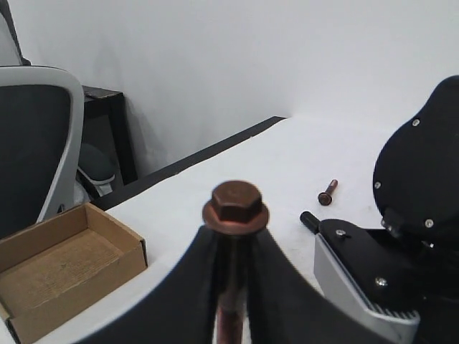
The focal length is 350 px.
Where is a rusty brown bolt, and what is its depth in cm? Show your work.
Location: (237, 211)
Endpoints: (204, 207), (266, 207)
Span in pixels = 266 - 204 = 62 px
Actual span ≈ 1.8 cm
Depth = focal length · actual span / span in pixels = 350 · 1.8 / 62 = 10.2 cm
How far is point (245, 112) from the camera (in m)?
0.989
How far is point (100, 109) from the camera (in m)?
1.431
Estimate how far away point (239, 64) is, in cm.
92.9
